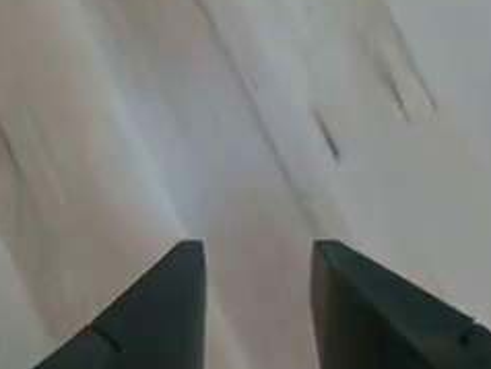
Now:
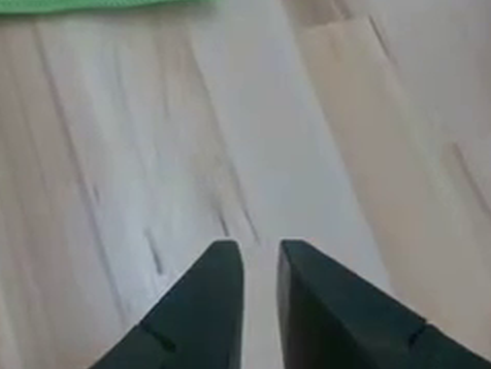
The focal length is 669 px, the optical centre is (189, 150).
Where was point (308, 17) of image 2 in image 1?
out of view
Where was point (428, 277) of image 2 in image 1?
out of view
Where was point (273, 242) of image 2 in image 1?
[452, 104]
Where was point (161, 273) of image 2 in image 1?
[339, 160]
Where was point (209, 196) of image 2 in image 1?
[377, 66]
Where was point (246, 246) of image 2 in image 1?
[424, 113]
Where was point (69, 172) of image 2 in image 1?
[217, 56]
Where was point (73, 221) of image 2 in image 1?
[233, 113]
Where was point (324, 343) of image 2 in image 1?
on the gripper
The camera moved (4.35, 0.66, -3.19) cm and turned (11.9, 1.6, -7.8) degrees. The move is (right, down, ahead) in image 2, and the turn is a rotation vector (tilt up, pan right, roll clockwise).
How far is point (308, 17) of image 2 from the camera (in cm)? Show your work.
Match in image 1: out of view, so can't triangulate
Depth ≈ 27.3 cm
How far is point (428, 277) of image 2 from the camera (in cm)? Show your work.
Match in image 1: out of view, so can't triangulate
Depth ≈ 24.8 cm
